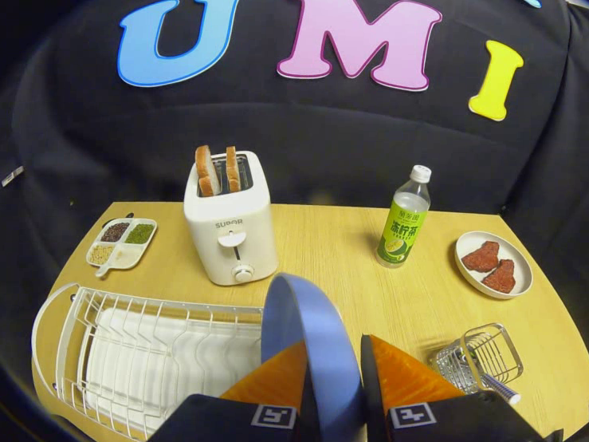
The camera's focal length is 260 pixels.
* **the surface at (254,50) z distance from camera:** 420 mm
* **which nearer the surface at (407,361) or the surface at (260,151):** The surface at (407,361)
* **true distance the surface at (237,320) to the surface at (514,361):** 454 mm
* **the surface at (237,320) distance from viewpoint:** 348 mm
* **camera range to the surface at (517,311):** 331 mm
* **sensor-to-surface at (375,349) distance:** 112 mm
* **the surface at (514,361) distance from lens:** 245 mm
